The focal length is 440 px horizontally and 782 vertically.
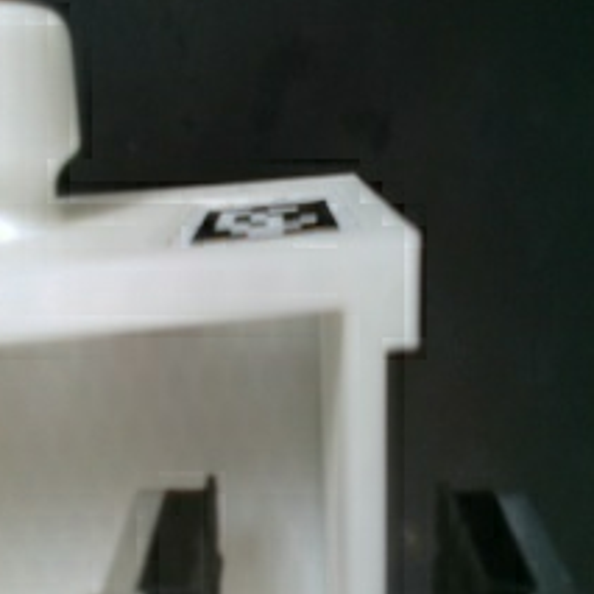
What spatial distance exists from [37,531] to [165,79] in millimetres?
76

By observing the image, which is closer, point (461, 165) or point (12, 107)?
point (12, 107)

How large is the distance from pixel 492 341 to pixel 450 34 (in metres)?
0.059

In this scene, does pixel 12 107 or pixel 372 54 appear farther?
pixel 372 54

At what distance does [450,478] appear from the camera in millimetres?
158

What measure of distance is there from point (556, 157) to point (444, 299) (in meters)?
0.042

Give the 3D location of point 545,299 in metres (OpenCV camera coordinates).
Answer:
(0.083, 0.001, 0.148)

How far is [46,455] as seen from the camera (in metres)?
0.103

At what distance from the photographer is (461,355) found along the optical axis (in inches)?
5.91

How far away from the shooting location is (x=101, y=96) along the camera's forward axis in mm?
131

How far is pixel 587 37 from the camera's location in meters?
0.134

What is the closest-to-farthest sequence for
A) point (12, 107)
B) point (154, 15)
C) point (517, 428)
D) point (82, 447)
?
point (12, 107)
point (82, 447)
point (154, 15)
point (517, 428)

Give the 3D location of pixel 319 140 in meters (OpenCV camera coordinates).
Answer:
(0.007, -0.027, 0.136)

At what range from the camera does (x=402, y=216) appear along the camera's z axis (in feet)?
0.463

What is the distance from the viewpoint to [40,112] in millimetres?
65

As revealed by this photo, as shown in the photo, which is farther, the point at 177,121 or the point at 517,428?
the point at 517,428

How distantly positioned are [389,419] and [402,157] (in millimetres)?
51

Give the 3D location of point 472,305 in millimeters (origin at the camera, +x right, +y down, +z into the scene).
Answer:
(59, 2, 147)

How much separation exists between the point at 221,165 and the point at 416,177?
6.1 centimetres

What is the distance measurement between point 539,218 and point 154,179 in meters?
0.123

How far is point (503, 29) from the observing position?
0.133 metres

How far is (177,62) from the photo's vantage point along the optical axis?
13.0 centimetres

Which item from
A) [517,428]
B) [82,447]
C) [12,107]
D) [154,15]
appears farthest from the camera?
[517,428]
